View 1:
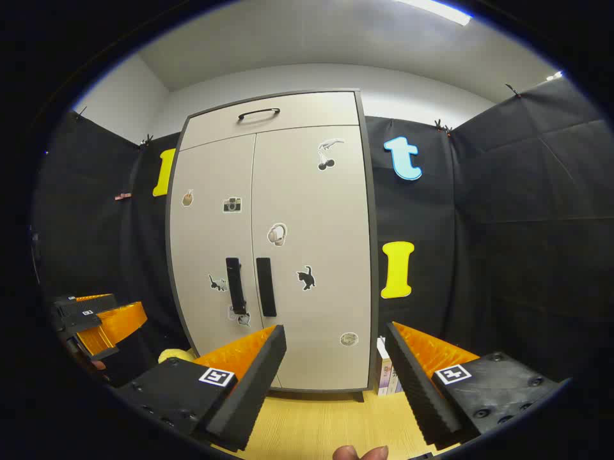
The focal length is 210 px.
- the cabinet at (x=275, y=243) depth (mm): 485
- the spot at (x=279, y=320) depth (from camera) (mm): 481
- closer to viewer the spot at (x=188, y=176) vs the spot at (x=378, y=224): spot at (x=188, y=176)
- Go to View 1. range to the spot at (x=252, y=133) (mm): 511
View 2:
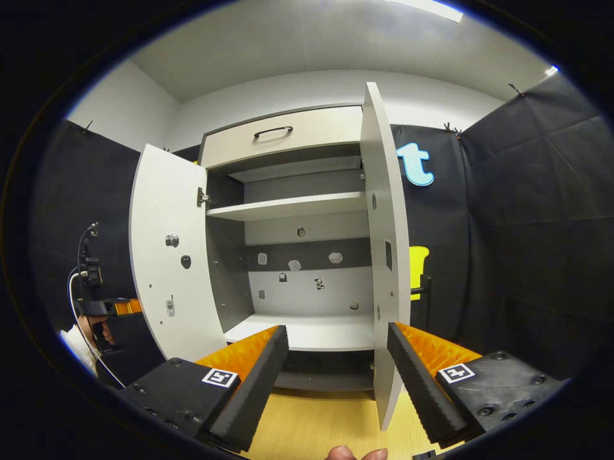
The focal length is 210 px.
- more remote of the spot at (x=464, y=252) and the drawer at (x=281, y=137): spot at (x=464, y=252)
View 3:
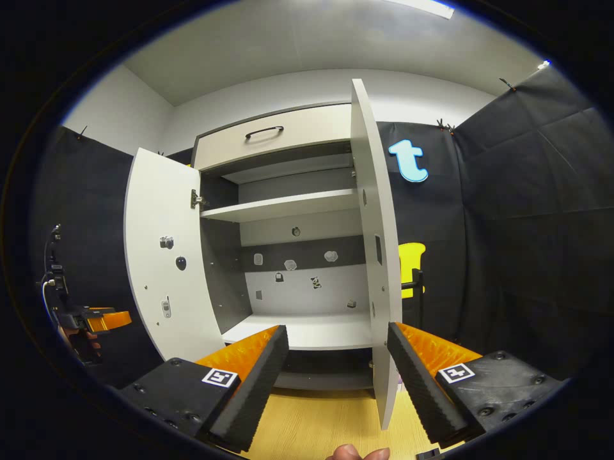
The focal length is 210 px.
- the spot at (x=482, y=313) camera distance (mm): 612
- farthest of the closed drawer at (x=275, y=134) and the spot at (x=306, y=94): spot at (x=306, y=94)
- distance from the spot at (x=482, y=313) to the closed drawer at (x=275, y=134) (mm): 1159
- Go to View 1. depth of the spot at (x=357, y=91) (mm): 462
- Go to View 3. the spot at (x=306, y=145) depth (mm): 483
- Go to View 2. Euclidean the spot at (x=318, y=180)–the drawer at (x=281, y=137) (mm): 283
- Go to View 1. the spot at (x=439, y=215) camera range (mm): 868
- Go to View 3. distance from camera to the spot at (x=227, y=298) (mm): 631
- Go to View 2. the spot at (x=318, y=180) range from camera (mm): 744
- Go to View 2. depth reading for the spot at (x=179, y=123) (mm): 1194
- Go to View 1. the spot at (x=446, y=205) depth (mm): 864
